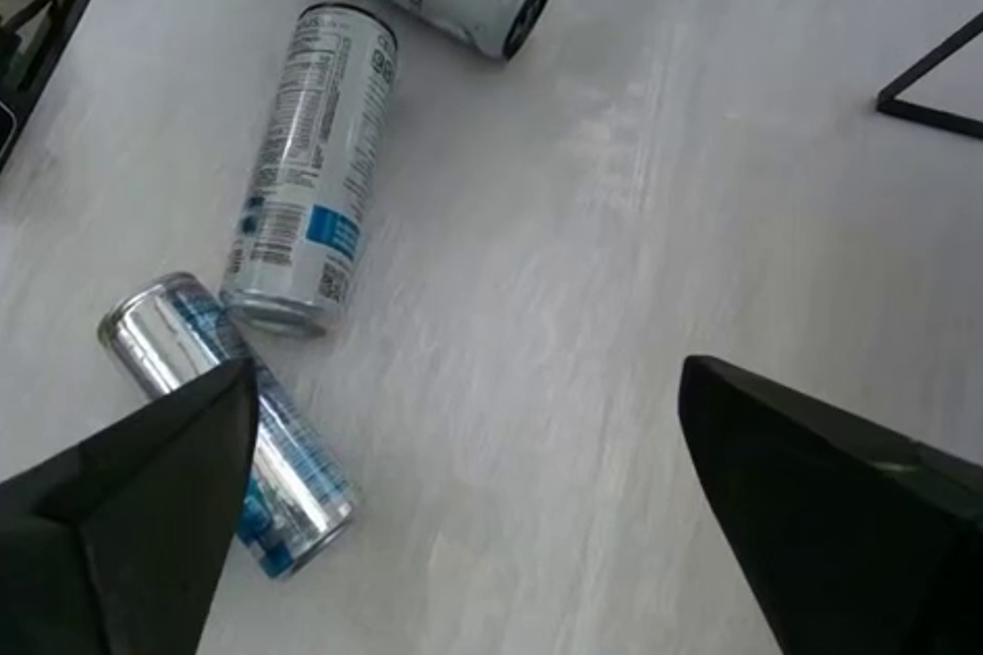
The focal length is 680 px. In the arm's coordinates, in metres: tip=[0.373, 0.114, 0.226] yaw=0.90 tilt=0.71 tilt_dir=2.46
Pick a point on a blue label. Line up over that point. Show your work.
Blue label: at (333, 229)
Where the gripper would land: (428, 490)
Error right in the image ≈ -0.043 m
Error up in the image ≈ 0.106 m
Image right, in the arm's axes = (cos(yaw), sin(yaw)) = (cos(0.90), sin(0.90)) = (0.622, 0.783)
Image up, in the arm's axes = (-sin(yaw), cos(yaw)) = (-0.783, 0.622)
Move = error right × image right + error up × image up = -0.043 × (0.622, 0.783) + 0.106 × (-0.783, 0.622) = (-0.110, 0.032) m
Target = tip + move = (0.373, 0.114) + (-0.110, 0.032) = (0.263, 0.146) m
Length of the move = √((-0.110)² + 0.032²) = 0.115 m
Lined up to begin with (within 0.02 m)? 0.115 ≥ 0.02, so no
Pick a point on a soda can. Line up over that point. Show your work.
Soda can: at (171, 337)
Where the gripper would land: (428, 490)
Error right in the image ≈ -0.111 m
Error up in the image ≈ 0.058 m
Image right, in the arm's axes = (cos(yaw), sin(yaw)) = (cos(0.90), sin(0.90)) = (0.622, 0.783)
Image up, in the arm's axes = (-sin(yaw), cos(yaw)) = (-0.783, 0.622)
Move = error right × image right + error up × image up = -0.111 × (0.622, 0.783) + 0.058 × (-0.783, 0.622) = (-0.114, -0.051) m
Target = tip + move = (0.373, 0.114) + (-0.114, -0.051) = (0.259, 0.063) m
Length of the move = √((-0.114)² + (-0.051)²) = 0.125 m
Lined up to begin with (within 0.02 m)? 0.125 ≥ 0.02, so no
